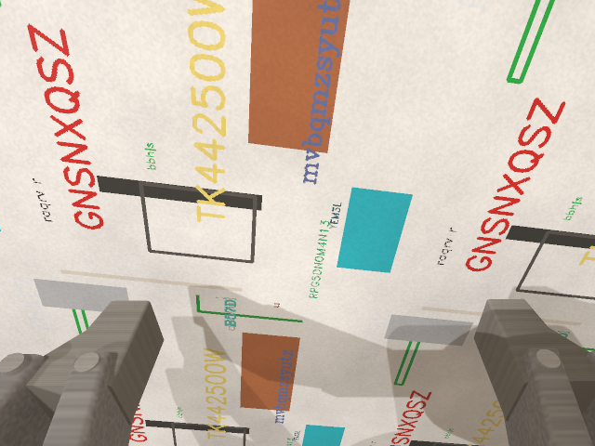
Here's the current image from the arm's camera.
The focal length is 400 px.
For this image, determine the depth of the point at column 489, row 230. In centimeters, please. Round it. Its depth is about 10 cm.
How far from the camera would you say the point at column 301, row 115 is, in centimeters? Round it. The depth is 9 cm.
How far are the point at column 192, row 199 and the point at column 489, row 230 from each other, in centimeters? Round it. It comes to 8 cm.
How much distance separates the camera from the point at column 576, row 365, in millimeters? Close to 80 mm.
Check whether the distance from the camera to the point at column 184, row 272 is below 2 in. no
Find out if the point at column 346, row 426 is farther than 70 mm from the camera yes
